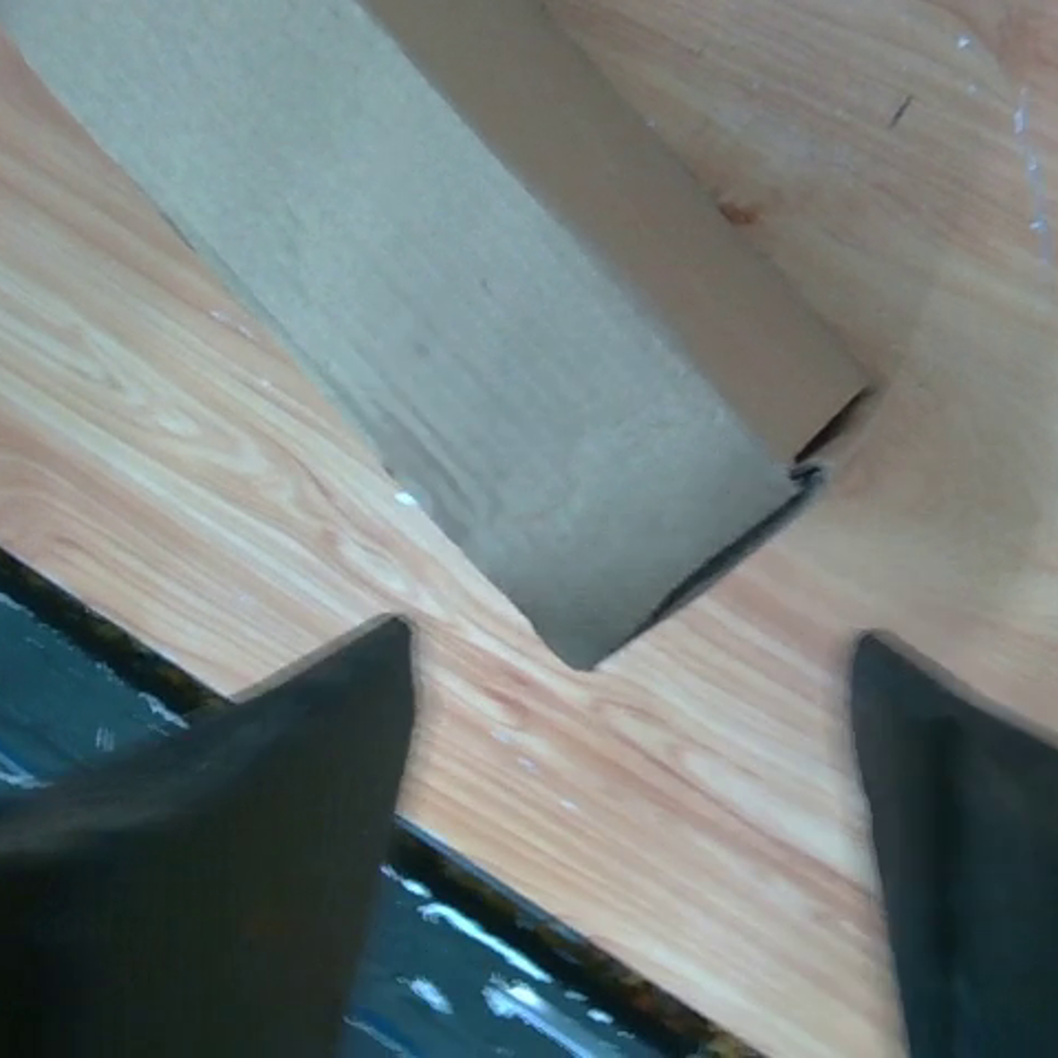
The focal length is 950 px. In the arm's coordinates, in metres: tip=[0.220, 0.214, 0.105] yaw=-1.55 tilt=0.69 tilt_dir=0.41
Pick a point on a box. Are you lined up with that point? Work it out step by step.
Box: at (393, 155)
Spot straight below the gripper: (629, 637)
Error right in the image ≈ -0.033 m
Error up in the image ≈ 0.073 m
Image right, in the arm's axes = (cos(yaw), sin(yaw)) = (cos(-1.55), sin(-1.55)) = (0.021, -1.000)
Image up, in the arm's axes = (-sin(yaw), cos(yaw)) = (1.000, 0.021)
Move = error right × image right + error up × image up = -0.033 × (0.021, -1.000) + 0.073 × (1.000, 0.021) = (0.072, 0.035) m
New position = tip + move = (0.220, 0.214) + (0.072, 0.035) = (0.292, 0.249) m
Length of the move = √(0.072² + 0.035²) = 0.080 m
Lined up (within 0.02 m)? 0.080 ≥ 0.02, so no
